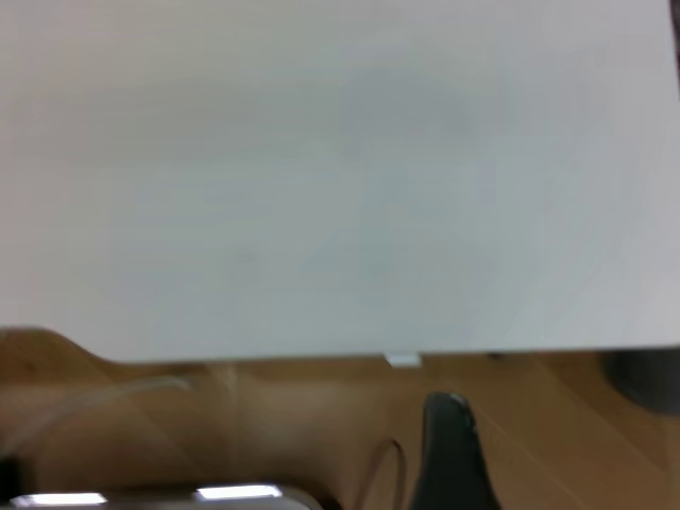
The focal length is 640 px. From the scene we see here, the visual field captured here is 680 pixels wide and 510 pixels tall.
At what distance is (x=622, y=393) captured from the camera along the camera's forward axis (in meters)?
0.43

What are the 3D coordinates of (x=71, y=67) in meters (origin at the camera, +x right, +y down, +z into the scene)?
(-0.180, -0.133, 0.447)

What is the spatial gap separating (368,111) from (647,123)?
0.638ft

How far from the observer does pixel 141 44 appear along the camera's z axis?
0.45 m

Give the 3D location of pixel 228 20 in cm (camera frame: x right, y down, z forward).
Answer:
(-7.4, -16.8, 45.4)

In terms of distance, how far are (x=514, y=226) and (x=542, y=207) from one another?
23 mm

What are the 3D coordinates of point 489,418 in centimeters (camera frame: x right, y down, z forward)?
(10.2, 10.4, 42.9)

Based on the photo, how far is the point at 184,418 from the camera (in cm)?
43.1

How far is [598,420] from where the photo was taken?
428mm

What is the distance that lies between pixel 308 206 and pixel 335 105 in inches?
2.90

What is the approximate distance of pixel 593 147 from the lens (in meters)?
0.45

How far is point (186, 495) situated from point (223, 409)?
0.06 m

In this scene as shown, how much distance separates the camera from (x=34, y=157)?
439 millimetres

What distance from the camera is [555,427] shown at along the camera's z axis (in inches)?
16.83

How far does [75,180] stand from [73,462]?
188 millimetres

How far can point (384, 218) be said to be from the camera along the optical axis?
440mm

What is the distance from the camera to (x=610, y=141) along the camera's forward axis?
0.45m

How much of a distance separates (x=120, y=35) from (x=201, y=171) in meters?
0.11
